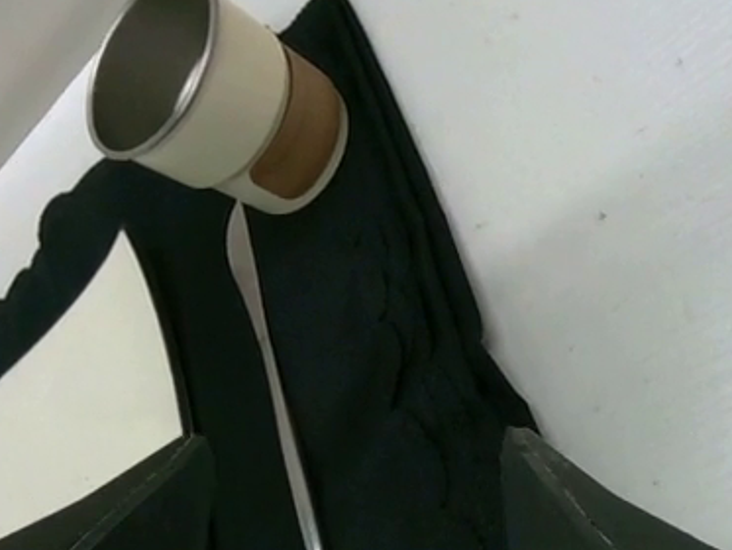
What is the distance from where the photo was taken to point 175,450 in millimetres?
131

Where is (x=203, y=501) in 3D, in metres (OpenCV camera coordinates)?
(-0.030, 0.042, 0.139)

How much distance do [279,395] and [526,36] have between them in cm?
16.8

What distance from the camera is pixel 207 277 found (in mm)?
357

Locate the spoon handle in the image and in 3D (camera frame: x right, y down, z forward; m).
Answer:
(285, 442), at (-0.032, 0.066, 0.302)

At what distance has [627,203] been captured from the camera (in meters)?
0.25

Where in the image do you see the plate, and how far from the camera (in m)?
[73,385], 0.403 m

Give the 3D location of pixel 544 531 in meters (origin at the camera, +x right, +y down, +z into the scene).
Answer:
(0.025, 0.036, 0.106)

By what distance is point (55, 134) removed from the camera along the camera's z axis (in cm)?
53.7

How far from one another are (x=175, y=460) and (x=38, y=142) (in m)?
0.48

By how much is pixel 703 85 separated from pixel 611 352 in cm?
8.9

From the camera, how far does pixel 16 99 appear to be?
1.849 ft

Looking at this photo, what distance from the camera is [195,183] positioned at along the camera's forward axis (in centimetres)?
30.6

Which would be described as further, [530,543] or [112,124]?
[112,124]

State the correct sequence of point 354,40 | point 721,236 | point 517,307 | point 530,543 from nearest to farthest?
point 530,543 → point 721,236 → point 517,307 → point 354,40

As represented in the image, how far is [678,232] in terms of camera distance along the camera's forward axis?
237 millimetres

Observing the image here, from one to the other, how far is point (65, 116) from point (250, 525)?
0.35 m

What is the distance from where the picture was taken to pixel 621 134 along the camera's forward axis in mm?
260

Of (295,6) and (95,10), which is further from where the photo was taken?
(95,10)
